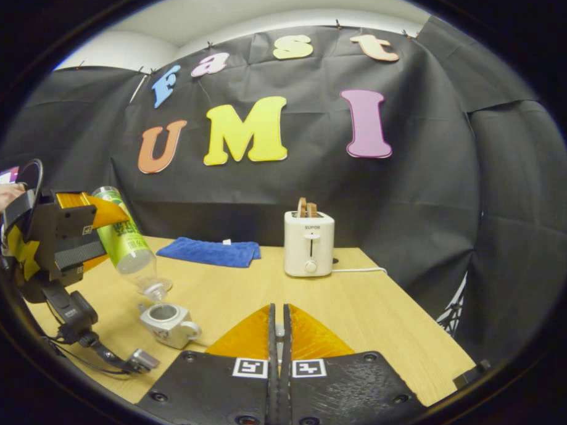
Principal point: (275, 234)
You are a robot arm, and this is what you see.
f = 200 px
Give three numbers, x, y, z, in inches: the position of the white toaster relative to the camera, with axes x right, y down, z forward.
Answer: 3.0, -0.5, 18.8
Provide the 3D position vector of the bottle in the camera's frame, axes x right, y down, z forward, in inches.
Answer: -6.9, 1.4, 7.8
